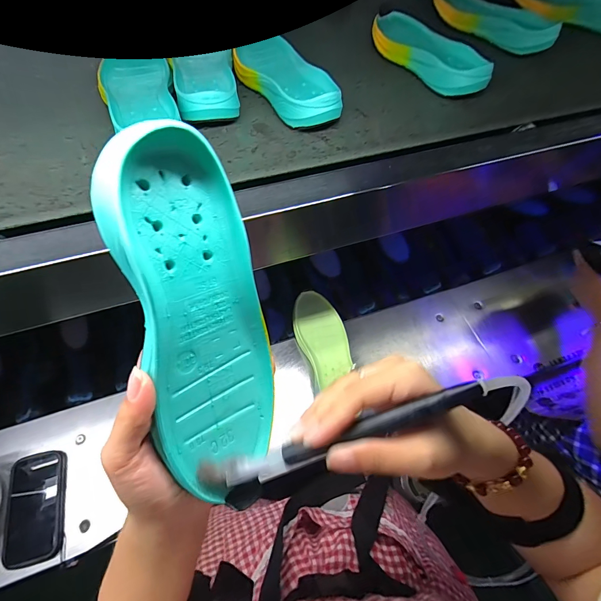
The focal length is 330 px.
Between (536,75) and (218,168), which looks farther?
(536,75)

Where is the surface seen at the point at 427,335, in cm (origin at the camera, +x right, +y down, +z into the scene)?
(28.1, 7.7, 76.6)

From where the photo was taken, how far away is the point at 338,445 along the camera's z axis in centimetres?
19.6

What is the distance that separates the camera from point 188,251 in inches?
7.71

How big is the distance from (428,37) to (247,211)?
447 mm

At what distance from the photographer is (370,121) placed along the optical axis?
1.442 feet

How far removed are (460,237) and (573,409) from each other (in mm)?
469

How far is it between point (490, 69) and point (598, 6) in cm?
37.7

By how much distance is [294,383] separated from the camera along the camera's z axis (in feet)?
2.22

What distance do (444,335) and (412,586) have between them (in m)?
0.51

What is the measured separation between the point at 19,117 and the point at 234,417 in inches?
17.14

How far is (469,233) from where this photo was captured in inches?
36.67

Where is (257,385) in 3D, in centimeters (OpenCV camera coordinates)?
(-3.1, 6.1, 24.1)

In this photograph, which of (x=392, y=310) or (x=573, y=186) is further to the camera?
(x=573, y=186)

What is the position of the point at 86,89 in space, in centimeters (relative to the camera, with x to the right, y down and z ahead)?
(-27.4, -27.0, 40.8)

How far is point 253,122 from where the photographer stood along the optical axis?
418 millimetres

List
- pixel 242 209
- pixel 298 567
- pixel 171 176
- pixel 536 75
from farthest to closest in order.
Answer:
pixel 536 75 > pixel 298 567 > pixel 242 209 > pixel 171 176

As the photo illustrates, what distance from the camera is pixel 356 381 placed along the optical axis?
0.675 ft

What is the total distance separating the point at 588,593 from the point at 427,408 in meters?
0.21

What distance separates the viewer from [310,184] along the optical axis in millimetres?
362

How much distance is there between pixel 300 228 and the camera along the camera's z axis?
2.640 feet

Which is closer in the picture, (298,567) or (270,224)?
(298,567)

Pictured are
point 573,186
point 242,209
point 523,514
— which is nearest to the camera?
point 523,514
